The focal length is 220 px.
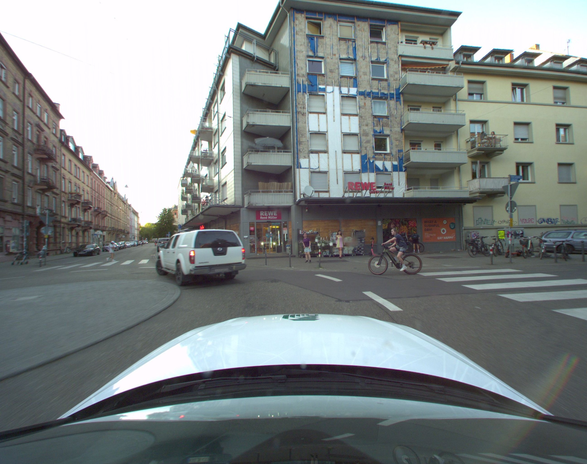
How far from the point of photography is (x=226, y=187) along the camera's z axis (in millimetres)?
17400

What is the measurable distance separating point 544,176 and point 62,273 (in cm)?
3295

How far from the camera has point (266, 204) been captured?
14.9m

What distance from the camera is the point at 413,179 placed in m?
17.7

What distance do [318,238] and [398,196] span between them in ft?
22.6

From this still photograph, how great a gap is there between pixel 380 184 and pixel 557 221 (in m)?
15.4

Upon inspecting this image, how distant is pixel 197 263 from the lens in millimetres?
6240

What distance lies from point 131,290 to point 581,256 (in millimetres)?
20870

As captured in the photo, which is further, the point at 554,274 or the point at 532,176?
the point at 532,176

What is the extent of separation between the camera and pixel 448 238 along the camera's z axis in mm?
16339

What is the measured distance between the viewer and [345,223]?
15361mm

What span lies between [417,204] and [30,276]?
2252 centimetres

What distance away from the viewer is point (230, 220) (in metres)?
17.8

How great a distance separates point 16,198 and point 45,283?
2294 centimetres

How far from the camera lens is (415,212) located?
16064 millimetres

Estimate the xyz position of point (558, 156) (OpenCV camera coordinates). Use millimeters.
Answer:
(21429, -6004, 18027)

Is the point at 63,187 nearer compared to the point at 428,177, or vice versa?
the point at 428,177

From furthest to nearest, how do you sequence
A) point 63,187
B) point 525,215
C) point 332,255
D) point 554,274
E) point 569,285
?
point 63,187 > point 525,215 > point 332,255 > point 554,274 > point 569,285

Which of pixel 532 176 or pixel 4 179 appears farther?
pixel 4 179

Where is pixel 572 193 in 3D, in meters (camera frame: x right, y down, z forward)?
(22.67, -3.00, 18.10)

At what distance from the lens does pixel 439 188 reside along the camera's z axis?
706 inches

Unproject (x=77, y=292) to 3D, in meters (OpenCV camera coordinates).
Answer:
(-5.92, 1.64, 5.89)

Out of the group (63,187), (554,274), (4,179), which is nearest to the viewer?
(554,274)
